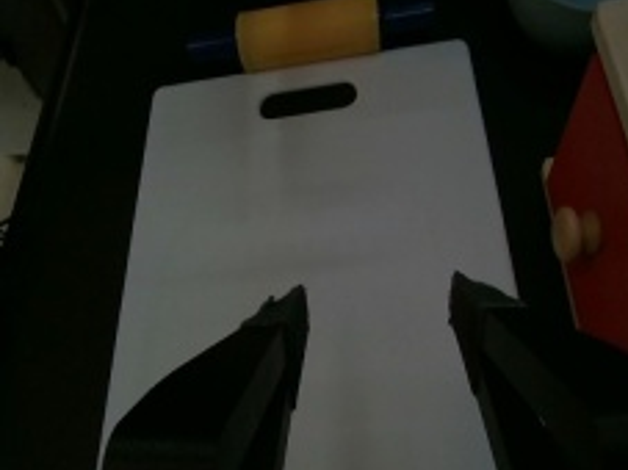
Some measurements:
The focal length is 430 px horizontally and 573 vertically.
The object referred to as the yellow cylinder is roughly 0.111 meters long.
